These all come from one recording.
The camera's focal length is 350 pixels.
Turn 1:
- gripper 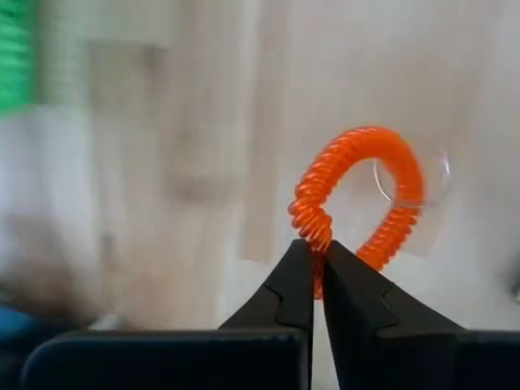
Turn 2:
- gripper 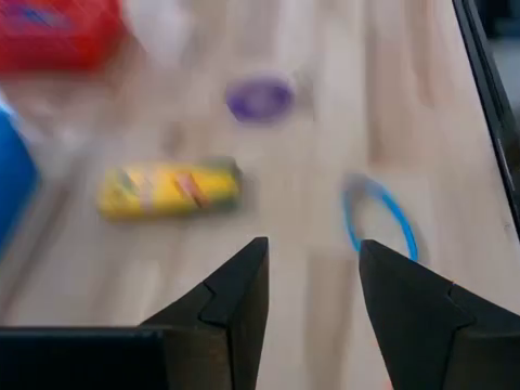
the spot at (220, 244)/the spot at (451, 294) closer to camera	The spot at (451, 294)
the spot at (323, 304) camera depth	207 mm
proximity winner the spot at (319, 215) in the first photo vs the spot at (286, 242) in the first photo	The spot at (319, 215) in the first photo
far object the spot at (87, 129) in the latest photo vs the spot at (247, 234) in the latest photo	The spot at (87, 129) in the latest photo
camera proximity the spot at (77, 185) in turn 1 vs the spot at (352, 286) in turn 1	The spot at (352, 286) in turn 1
